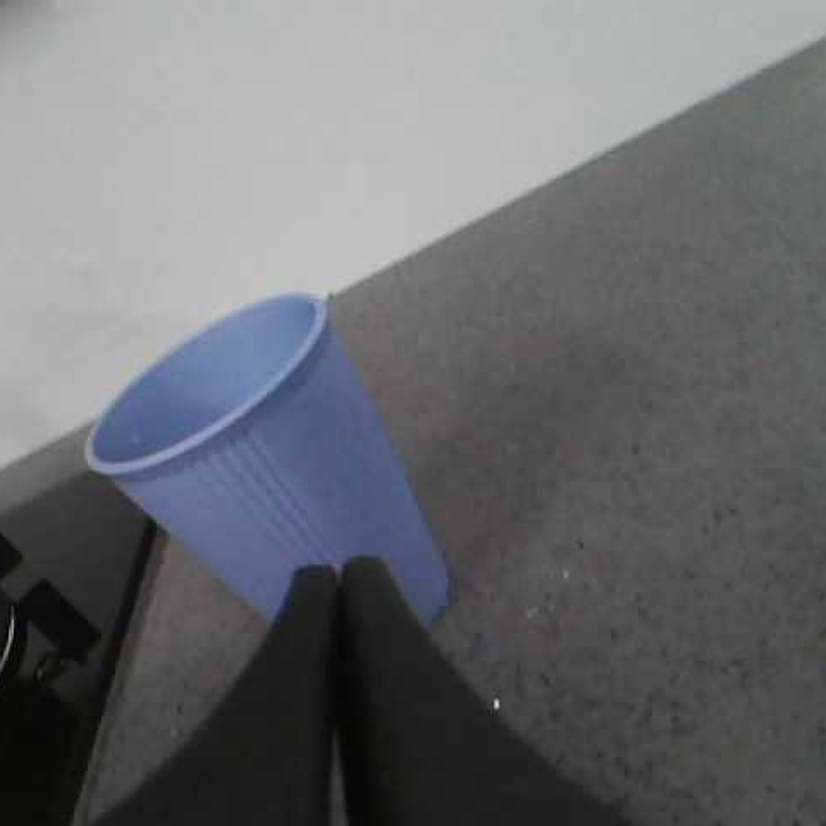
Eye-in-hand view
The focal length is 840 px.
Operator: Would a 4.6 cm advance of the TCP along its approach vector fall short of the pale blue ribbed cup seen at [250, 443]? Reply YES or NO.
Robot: YES
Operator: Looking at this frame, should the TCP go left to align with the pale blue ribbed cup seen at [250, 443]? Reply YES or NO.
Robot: YES
